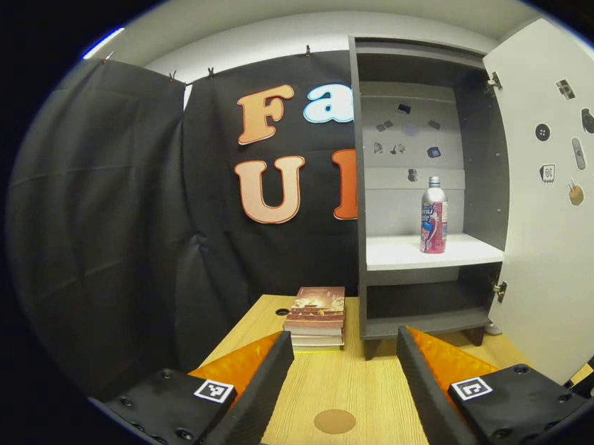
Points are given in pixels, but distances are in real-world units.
line length the spot at (222, 83) to the spot at (452, 291): 1538 millimeters.
3D distance between the spot at (250, 333) and the spot at (351, 176): 792 millimeters.
further back: the spot at (426, 72) or the spot at (250, 333): The spot at (250, 333).
